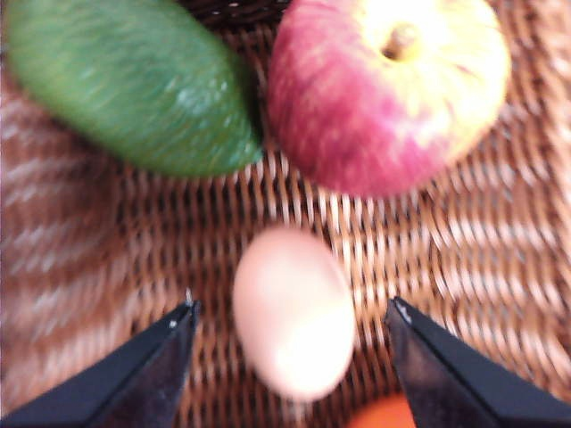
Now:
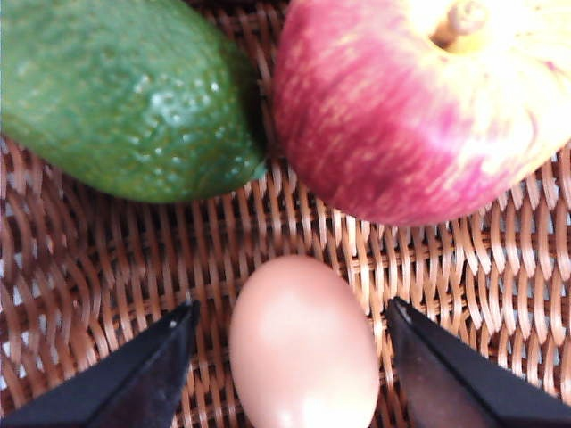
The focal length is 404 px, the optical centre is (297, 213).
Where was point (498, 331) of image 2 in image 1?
[459, 297]
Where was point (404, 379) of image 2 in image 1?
on the gripper
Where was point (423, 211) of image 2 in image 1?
[380, 181]
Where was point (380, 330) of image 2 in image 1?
[359, 297]
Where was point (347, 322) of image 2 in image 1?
[327, 276]
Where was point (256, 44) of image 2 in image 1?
[255, 56]
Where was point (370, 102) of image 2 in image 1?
[335, 95]
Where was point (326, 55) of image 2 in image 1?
[304, 62]
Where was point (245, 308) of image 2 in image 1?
[246, 265]
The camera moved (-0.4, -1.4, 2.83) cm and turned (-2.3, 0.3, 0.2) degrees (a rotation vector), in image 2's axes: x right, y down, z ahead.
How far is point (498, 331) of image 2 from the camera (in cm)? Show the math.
Match in image 1: (459, 297)
Lens distortion: small
With the camera's turn undone = (459, 297) rotated by (2.3, -0.3, -0.2) degrees = (456, 280)
Parallax in y = 280 - 331 = -51 px
Pixels from centre = 280 - 213 = 67 px
Depth = (focal length * move down - pixels from centre * move ahead) / parallax = (404 * (-1.4) - 67 * 2.83) / (-51) = (-565.6 - 189.61) / (-51) = -755.21 / (-51) = 14.8 cm
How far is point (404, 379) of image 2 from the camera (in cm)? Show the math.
Match in image 1: it moves with the camera, so can't triangulate
Estimated depth ~ 10.6 cm
